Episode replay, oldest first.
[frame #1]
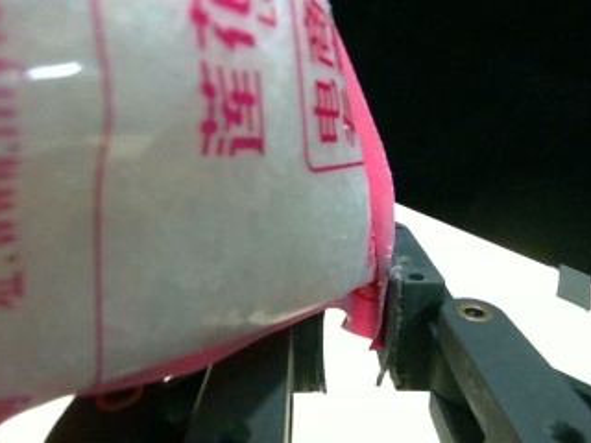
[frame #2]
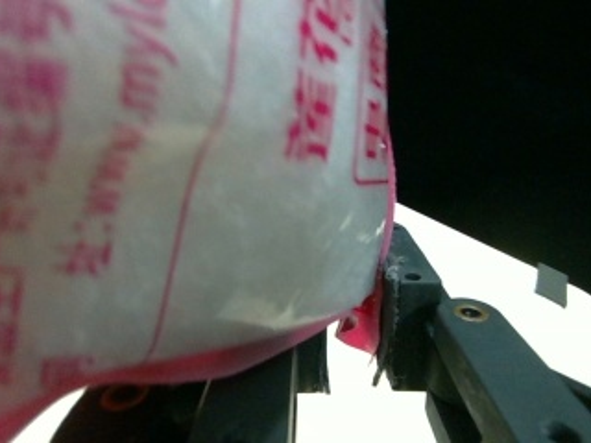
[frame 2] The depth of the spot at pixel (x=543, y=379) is 0.06m.
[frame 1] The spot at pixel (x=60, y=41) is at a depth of 0.04m.
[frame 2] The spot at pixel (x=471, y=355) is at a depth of 0.06m.
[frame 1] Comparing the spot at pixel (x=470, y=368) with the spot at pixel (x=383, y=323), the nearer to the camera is the spot at pixel (x=470, y=368).
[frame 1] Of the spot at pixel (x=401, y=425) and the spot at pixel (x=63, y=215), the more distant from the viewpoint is the spot at pixel (x=401, y=425).
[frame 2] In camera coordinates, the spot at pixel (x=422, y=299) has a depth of 0.08m.
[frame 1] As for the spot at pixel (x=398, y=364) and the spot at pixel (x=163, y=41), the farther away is the spot at pixel (x=398, y=364).
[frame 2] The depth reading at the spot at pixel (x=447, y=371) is 0.07m.
